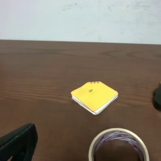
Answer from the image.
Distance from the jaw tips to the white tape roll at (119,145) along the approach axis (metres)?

0.107 m

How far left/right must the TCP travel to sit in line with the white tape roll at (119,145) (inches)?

right: 1.2 in

